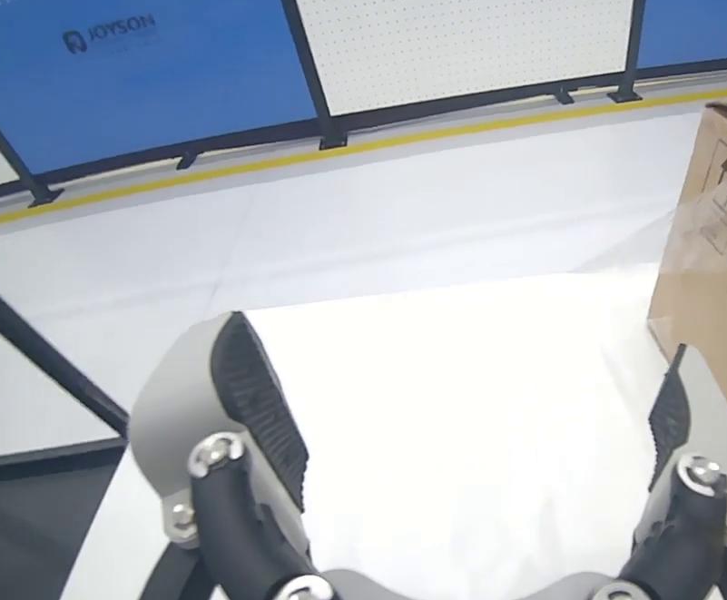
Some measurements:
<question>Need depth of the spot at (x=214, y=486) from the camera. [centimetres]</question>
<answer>8.6 cm</answer>
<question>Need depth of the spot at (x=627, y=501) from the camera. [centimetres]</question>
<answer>20.9 cm</answer>
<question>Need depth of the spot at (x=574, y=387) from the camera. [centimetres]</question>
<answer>26.9 cm</answer>
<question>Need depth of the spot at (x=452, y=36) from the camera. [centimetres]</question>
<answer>191.0 cm</answer>
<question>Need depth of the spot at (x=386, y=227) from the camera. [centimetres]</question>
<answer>160.1 cm</answer>
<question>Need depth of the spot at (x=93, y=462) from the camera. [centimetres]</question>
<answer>60.7 cm</answer>
